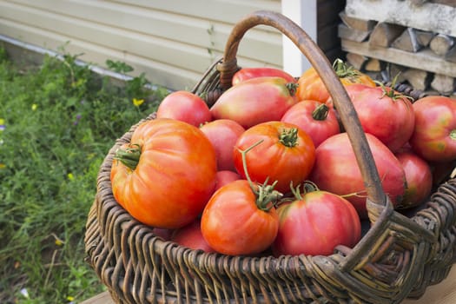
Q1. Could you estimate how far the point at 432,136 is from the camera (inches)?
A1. The point at 432,136 sits about 33.6 inches away.

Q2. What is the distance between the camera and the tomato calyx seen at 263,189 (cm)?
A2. The camera is 74.0 centimetres from the tomato calyx seen at 263,189.

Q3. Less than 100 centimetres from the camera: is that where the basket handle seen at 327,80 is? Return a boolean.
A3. True

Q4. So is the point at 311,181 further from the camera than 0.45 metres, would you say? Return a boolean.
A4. True

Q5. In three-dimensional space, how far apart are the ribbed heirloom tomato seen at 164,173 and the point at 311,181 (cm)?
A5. ~16.0 centimetres

